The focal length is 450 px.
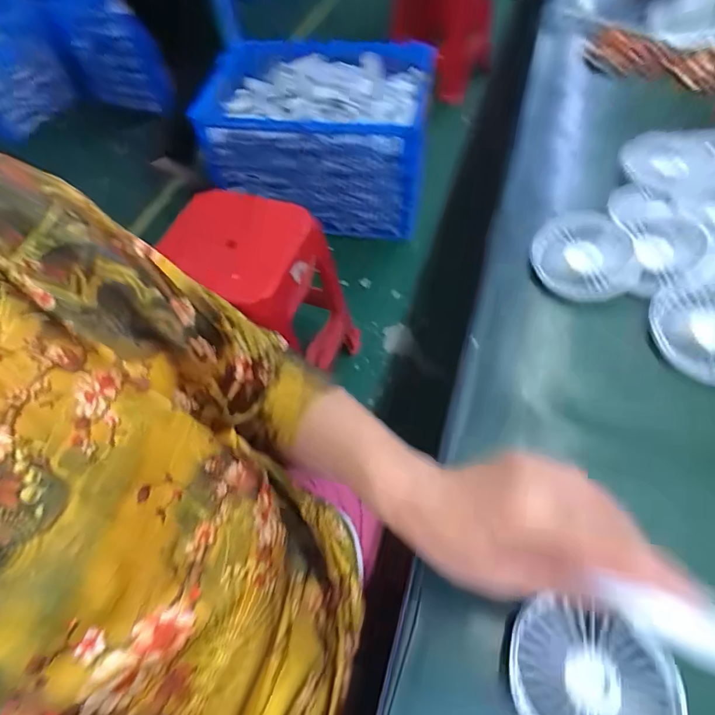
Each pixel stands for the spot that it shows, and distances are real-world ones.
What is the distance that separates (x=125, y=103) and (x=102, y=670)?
6.987 feet

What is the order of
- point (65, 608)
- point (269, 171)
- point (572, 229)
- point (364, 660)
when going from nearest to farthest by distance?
point (65, 608) < point (572, 229) < point (364, 660) < point (269, 171)

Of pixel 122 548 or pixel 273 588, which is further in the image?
pixel 273 588

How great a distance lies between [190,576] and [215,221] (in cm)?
76.5

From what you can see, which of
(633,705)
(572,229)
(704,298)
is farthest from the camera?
(572,229)

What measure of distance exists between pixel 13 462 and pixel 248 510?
11.9cm

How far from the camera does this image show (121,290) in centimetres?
21.1

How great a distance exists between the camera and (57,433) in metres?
0.180

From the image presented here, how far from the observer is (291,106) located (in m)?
1.201

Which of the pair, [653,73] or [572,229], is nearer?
[572,229]

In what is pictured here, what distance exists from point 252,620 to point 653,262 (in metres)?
0.440

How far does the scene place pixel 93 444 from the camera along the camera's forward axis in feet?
0.627

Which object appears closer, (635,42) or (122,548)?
(122,548)

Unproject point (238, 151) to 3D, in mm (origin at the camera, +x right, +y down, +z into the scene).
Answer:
(-329, -570, 1237)

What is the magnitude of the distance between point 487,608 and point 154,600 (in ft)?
0.673

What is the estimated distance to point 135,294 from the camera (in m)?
0.214

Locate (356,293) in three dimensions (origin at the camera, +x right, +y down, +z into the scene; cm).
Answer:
(-0.3, -20.1, 140.1)

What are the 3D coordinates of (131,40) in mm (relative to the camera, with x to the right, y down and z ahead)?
(-743, -1043, 1470)

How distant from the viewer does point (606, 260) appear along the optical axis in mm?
418

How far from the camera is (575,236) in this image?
1.419 feet

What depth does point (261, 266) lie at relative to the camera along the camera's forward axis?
33.73 inches

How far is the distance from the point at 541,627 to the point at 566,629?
0.014 metres

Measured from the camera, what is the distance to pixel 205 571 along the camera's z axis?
0.734 ft
